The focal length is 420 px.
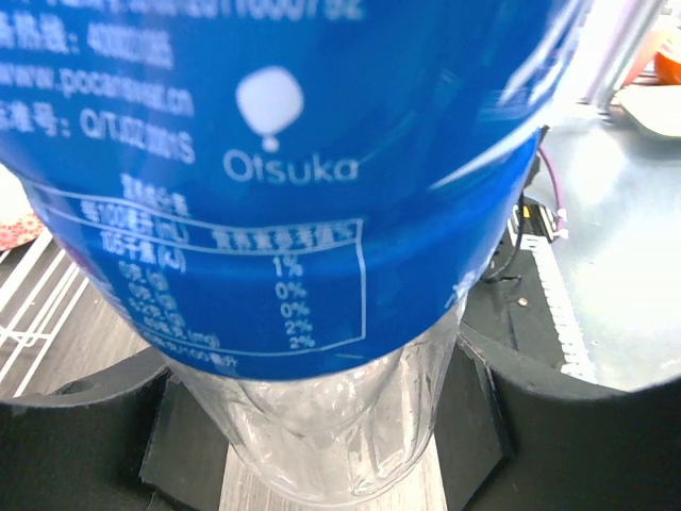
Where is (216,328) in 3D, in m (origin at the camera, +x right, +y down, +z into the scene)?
(-0.019, 0.011, 0.065)

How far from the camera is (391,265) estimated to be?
2.46 inches

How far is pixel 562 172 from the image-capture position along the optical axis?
1.935 ft

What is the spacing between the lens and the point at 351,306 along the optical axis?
0.214 feet

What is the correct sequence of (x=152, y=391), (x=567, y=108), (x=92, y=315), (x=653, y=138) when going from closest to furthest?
(x=152, y=391), (x=92, y=315), (x=653, y=138), (x=567, y=108)

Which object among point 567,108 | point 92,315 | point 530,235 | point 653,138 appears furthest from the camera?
point 567,108

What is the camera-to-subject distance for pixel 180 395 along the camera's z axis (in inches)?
3.43

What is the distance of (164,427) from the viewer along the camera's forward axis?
0.078 metres

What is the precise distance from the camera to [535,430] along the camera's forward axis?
0.064 meters

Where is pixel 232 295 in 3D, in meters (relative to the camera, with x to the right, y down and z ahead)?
(-0.016, 0.005, 0.061)

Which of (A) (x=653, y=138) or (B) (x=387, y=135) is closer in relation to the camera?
(B) (x=387, y=135)

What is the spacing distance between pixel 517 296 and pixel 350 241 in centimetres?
43.3

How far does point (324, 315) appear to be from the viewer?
0.213 feet

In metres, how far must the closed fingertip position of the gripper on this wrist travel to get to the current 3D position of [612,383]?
0.367

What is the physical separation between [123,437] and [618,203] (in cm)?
64.0

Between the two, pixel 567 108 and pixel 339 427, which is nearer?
pixel 339 427

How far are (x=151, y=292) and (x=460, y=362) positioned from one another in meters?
0.073

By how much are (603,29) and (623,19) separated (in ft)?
0.079

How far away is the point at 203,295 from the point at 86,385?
0.114 feet

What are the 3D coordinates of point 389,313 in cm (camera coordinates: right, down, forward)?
(0.8, 0.9, 6.9)

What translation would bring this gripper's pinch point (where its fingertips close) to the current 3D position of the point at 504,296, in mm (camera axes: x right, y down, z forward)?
(178, 23, 297)

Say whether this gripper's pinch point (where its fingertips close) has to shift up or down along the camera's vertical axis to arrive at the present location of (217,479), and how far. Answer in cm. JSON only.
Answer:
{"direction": "down", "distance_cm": 4.3}

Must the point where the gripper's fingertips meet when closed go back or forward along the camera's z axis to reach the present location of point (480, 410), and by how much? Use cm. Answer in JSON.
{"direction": "back", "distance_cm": 6.2}

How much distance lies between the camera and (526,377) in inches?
3.15

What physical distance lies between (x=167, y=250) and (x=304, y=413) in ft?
0.155

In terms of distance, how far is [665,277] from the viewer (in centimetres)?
47.3

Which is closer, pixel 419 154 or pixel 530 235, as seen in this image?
pixel 419 154
